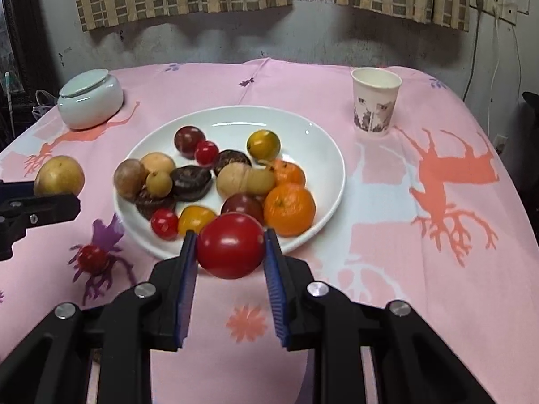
Any idea how far the paper cup @ 376,87 is from the red tomato @ 232,243?
292 mm
In terms of distance to the camera, which is greater: the white plate @ 306,146 or the red tomato @ 232,243?
the white plate
Measure the width of the red tomato @ 232,243 from the image.
28 mm
How far away from the viewer does the white jar @ 92,97 sit?
444 mm
